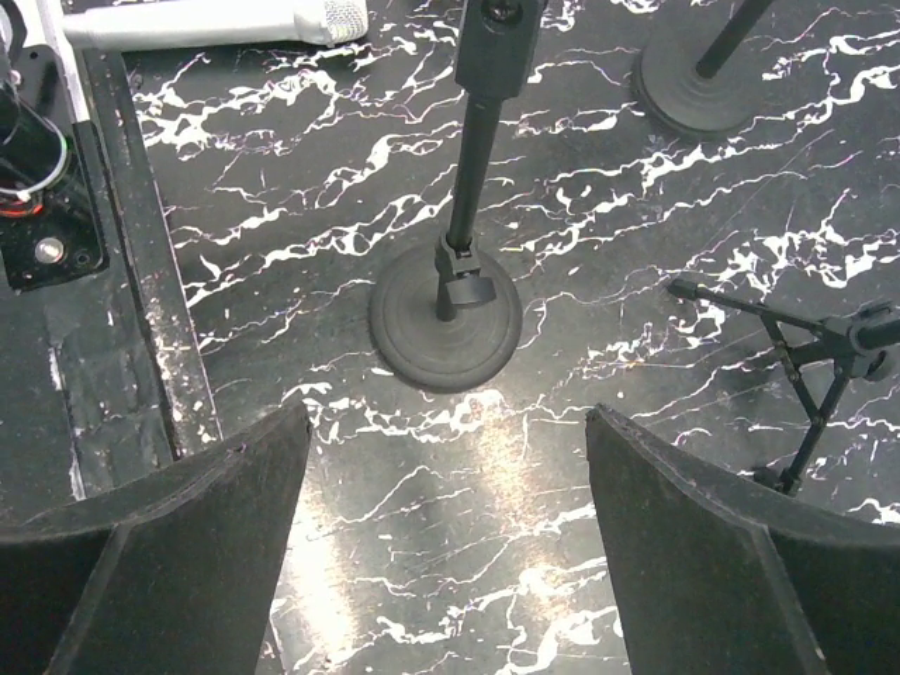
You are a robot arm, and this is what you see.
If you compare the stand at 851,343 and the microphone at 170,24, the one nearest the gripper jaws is the stand.
